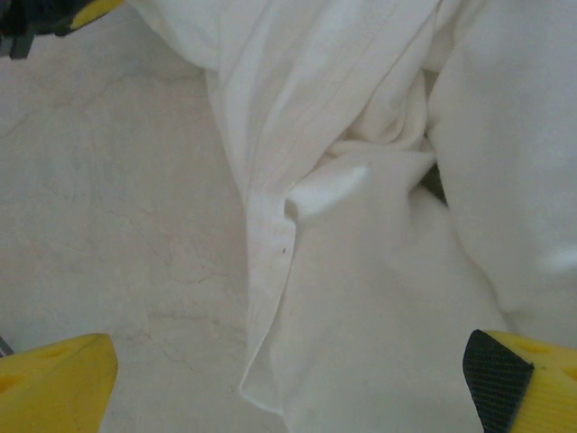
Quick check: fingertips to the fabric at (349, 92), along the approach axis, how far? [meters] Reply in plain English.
Looking down the gripper's axis, the fingertips are behind the fabric at (349, 92) by 0.092m.
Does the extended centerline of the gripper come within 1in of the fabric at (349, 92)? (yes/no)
No.
